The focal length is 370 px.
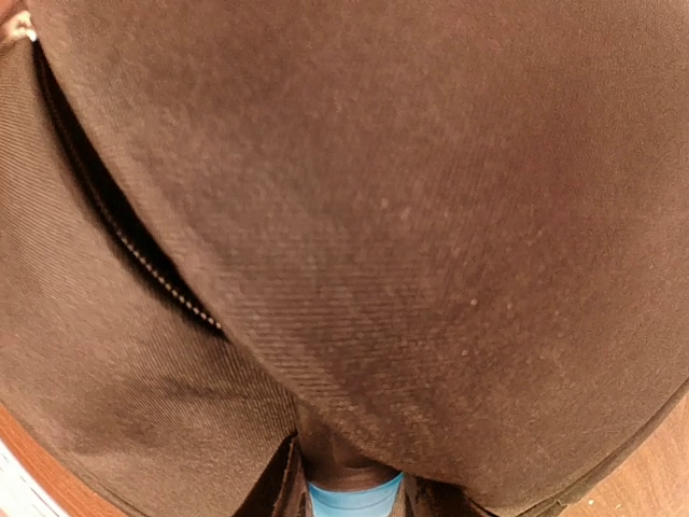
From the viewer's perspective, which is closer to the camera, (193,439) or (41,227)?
(41,227)

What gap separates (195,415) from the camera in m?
0.081

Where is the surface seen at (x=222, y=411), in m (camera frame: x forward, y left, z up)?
(0.079, 0.031, -0.037)

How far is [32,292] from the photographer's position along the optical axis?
2.56 inches

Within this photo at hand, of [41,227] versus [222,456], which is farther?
[222,456]

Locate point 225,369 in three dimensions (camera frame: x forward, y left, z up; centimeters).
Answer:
(7.4, 2.7, -2.5)

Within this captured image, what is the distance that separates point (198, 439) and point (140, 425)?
18 millimetres

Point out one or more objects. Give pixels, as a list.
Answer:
- fabric (409, 215)

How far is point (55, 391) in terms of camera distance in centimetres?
7.5

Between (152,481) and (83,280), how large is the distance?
0.073 m

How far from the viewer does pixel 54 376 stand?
7.3 centimetres

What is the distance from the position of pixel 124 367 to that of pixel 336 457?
0.054 meters

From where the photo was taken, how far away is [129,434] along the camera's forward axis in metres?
0.084

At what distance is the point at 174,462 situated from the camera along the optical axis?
8.8 cm

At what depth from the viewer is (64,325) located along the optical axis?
6.8 cm

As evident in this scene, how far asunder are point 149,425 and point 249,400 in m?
0.036

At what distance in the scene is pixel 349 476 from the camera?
0.071 m
